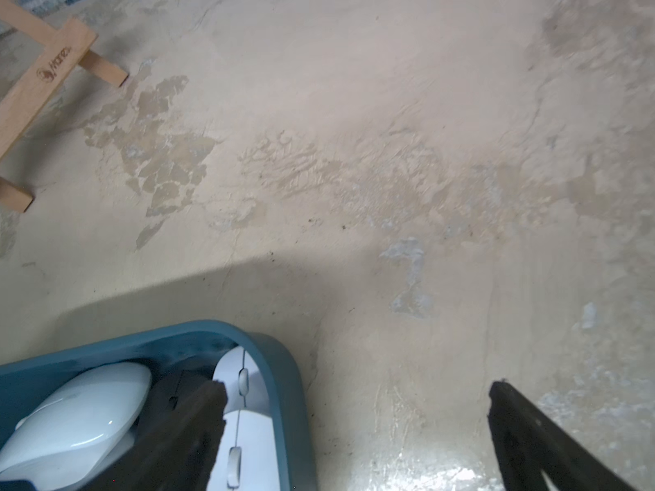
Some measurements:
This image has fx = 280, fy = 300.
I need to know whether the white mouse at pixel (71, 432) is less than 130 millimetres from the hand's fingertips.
Nope

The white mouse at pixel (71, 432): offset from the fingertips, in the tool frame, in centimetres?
left 17.4, down 8.2 and forward 3.7

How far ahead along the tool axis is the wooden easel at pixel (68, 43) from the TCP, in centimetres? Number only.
23.7

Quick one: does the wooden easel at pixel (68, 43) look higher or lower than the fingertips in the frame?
Higher

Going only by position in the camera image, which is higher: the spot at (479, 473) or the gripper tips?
The gripper tips

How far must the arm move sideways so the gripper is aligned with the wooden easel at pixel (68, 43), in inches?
left 10.5

